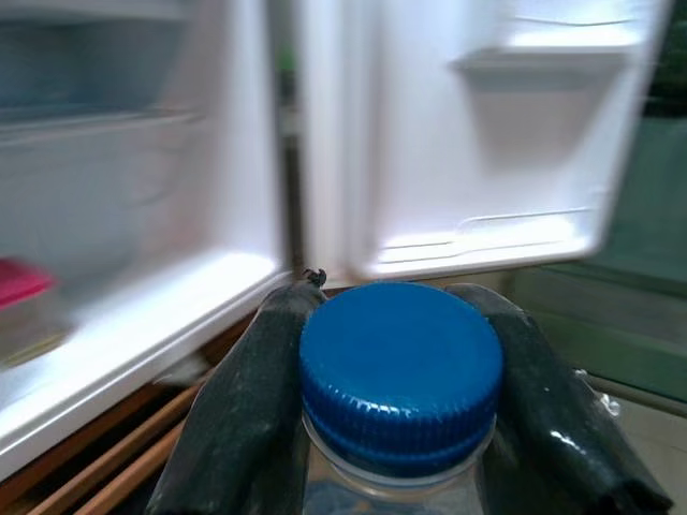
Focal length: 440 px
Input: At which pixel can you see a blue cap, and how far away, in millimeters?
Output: (399,366), 62 mm
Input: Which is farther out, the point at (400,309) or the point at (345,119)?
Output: The point at (345,119)
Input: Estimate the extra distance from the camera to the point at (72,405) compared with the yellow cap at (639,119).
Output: No yellow cap visible
